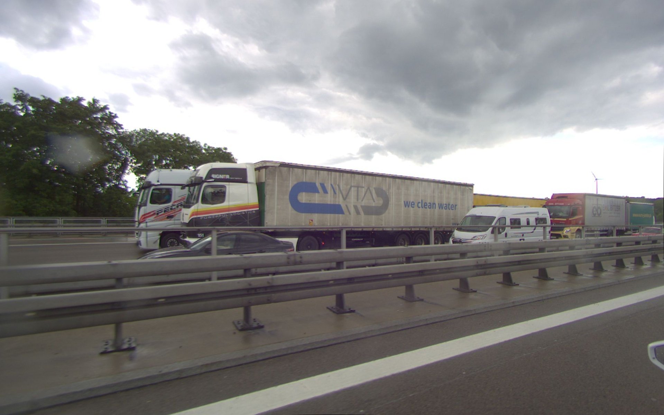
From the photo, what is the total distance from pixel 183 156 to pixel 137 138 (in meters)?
7.94

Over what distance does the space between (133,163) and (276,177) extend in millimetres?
43631

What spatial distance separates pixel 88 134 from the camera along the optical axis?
33480 millimetres

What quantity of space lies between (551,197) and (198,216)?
28037 millimetres

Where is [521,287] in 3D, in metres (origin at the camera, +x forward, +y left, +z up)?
(6.20, -3.40, -1.36)

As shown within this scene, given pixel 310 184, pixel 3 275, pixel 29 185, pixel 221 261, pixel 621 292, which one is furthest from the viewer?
pixel 29 185

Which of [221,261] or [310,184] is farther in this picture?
[310,184]

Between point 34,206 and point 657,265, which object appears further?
point 34,206

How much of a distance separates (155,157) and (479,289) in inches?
1921

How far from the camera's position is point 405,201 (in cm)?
1844

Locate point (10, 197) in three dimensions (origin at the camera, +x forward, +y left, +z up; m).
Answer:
(30.12, 28.65, 1.10)

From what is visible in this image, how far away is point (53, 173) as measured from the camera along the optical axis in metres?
31.6

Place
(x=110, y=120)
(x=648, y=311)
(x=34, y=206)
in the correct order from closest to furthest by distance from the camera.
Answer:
(x=648, y=311), (x=34, y=206), (x=110, y=120)

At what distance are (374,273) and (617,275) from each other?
6.76 m

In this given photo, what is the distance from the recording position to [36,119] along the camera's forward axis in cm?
3159

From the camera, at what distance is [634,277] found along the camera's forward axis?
7.82m

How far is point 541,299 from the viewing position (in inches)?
228

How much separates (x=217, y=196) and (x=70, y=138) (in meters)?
27.4

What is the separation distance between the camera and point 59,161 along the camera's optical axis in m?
31.4

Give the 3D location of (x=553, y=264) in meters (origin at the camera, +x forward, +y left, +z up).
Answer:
(8.75, -5.62, -1.34)

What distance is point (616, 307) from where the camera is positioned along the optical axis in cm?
533

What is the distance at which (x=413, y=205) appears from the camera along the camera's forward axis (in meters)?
18.7

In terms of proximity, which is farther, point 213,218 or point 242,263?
point 213,218
